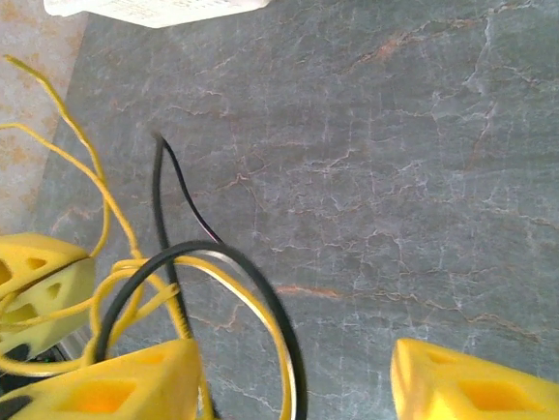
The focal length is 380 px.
Would you say point <94, 11> or point <291, 74> is farther from the camera? Answer: Point <94, 11>
I'd like the distance from the camera to point <133, 123>. I need it in metres. Answer: Roughly 0.452 metres
Point <507, 50> or point <12, 366>, farther from camera? Answer: Point <507, 50>
Measure how far point <94, 11> and point <291, 74> are from each other. I need it in metres. Answer: Roughly 0.209 metres
